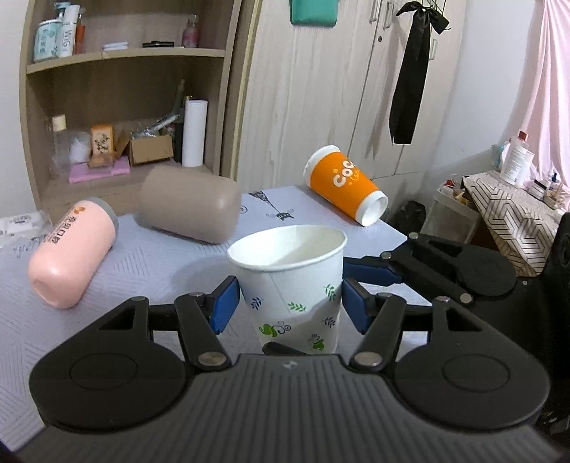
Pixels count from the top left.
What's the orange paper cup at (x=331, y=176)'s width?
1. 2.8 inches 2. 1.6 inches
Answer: 1
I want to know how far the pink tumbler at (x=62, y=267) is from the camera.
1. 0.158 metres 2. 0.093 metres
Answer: 1
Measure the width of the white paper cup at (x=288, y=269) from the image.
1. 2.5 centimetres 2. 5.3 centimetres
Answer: 2
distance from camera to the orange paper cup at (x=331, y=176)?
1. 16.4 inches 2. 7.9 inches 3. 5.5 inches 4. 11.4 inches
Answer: 1
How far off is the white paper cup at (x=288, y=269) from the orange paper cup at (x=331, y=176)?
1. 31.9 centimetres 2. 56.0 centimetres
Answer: 1
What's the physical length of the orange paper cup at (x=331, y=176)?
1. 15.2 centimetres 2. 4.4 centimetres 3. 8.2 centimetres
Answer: 1
